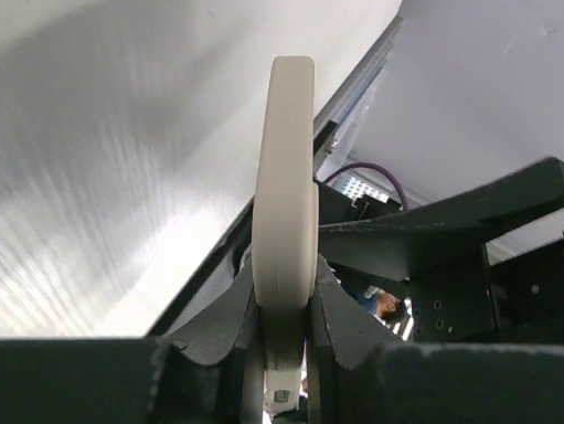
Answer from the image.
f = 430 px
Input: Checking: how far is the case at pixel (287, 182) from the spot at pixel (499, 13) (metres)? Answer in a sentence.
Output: The segment joining the case at pixel (287, 182) and the spot at pixel (499, 13) has a length of 0.552 m.
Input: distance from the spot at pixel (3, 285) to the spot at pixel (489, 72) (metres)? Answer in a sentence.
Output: The distance from the spot at pixel (3, 285) to the spot at pixel (489, 72) is 0.614 m.
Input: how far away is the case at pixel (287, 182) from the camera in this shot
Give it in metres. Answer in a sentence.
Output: The camera sees the case at pixel (287, 182) at a depth of 0.091 m.
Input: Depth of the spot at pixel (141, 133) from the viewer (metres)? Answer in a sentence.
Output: The spot at pixel (141, 133) sits 0.150 m from the camera.
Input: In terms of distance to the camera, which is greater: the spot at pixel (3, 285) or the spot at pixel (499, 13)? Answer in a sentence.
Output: Between the spot at pixel (3, 285) and the spot at pixel (499, 13), the one lying at greater depth is the spot at pixel (499, 13).
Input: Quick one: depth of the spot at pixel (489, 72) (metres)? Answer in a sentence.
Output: The scene depth at the spot at pixel (489, 72) is 0.577 m.
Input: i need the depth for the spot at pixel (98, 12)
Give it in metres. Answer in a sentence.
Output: From where the picture was taken, the spot at pixel (98, 12) is about 0.106 m away.
